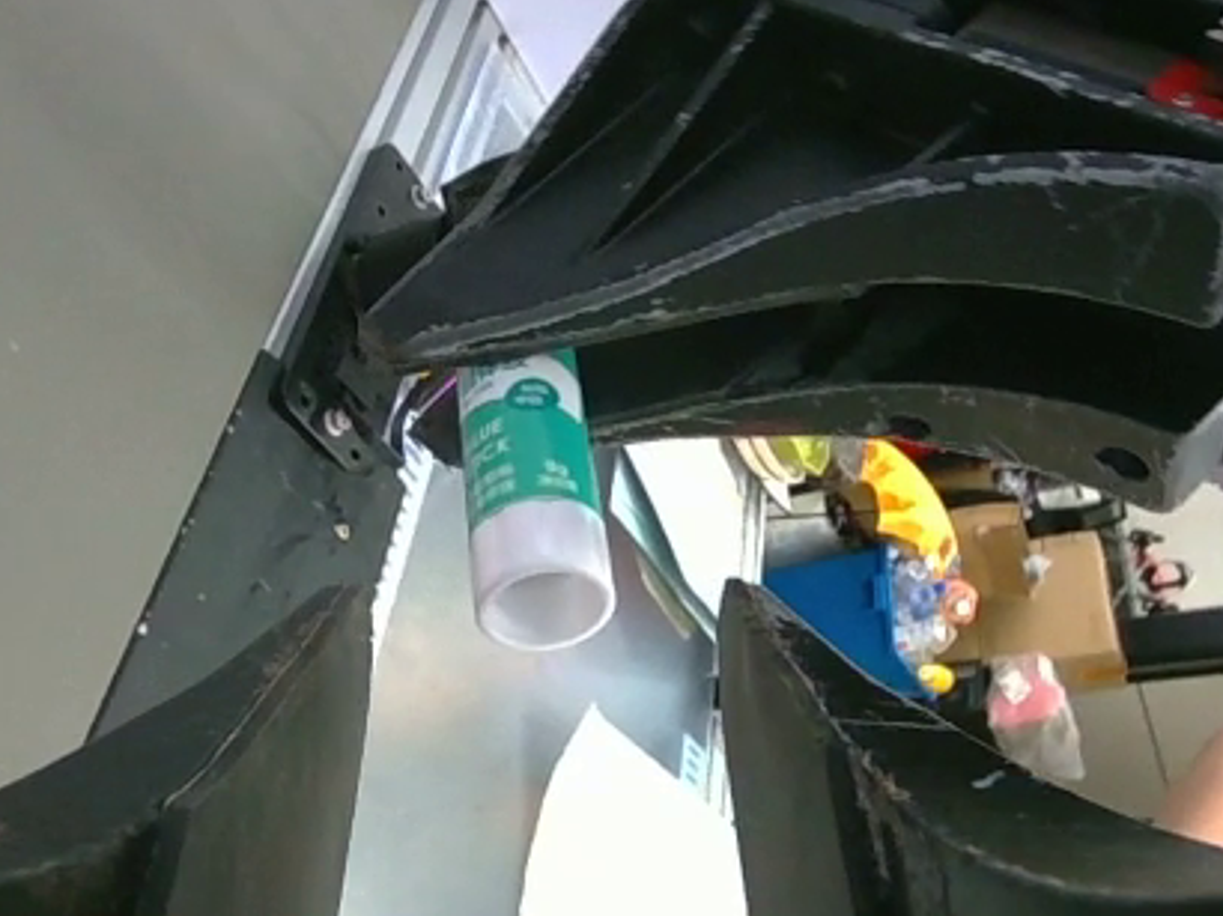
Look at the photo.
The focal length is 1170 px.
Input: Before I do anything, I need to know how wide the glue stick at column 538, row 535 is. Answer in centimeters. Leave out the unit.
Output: 1.8
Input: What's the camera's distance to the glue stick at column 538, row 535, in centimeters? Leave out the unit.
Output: 15.5
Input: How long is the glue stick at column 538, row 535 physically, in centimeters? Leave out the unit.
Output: 4.3
